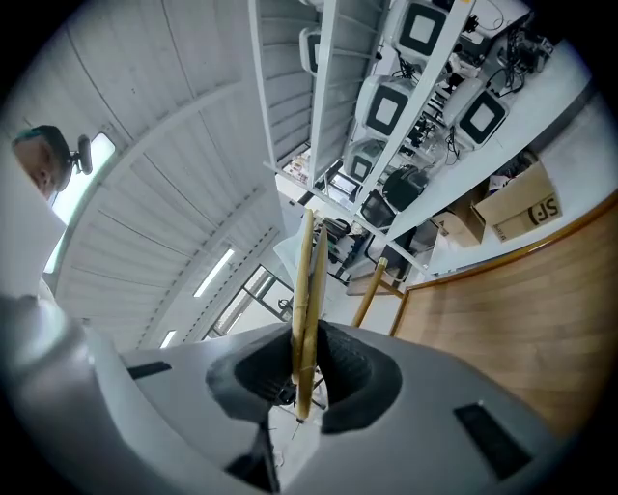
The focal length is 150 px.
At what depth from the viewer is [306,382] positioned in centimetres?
7.7

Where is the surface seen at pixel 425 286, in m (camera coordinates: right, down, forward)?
(0.352, 0.105, 0.361)

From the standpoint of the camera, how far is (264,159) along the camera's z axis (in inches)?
89.89

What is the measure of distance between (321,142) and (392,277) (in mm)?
1711

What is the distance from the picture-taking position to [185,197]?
5.153ft

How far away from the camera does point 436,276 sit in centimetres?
105.1

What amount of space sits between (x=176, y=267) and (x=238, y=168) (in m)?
1.990

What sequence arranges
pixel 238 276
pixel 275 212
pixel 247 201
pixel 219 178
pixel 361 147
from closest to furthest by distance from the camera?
pixel 361 147, pixel 219 178, pixel 247 201, pixel 275 212, pixel 238 276

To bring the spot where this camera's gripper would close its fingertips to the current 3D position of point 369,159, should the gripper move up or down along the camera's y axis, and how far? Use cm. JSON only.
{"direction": "up", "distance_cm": 68.9}

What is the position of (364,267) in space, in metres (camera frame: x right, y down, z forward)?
(1.193, 0.335, 2.932)

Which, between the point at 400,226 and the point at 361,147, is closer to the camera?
the point at 361,147

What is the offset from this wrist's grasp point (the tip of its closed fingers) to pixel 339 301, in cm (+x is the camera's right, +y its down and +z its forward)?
(80.6, 119.9, 341.0)

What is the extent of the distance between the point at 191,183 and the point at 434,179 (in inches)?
100.28

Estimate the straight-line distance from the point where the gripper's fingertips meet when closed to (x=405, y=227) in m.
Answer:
1.079

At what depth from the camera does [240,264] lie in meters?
4.190

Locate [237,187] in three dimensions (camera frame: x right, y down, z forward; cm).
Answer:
(-123.1, -112.3, 228.6)

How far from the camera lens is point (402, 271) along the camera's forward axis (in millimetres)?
1680

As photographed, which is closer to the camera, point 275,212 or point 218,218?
point 218,218

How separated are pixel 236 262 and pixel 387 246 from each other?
377.8 cm

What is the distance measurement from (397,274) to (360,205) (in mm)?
1171

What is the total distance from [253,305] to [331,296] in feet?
8.037

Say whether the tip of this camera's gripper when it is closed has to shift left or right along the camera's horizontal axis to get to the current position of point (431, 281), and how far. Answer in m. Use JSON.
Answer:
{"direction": "right", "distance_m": 0.359}

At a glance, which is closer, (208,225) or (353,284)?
(208,225)

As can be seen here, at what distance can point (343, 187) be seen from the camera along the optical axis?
224.78 inches

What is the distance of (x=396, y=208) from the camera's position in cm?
110.2

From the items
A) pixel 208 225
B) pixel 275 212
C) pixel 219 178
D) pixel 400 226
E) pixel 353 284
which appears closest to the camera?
pixel 400 226

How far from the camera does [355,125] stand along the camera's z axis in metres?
1.002
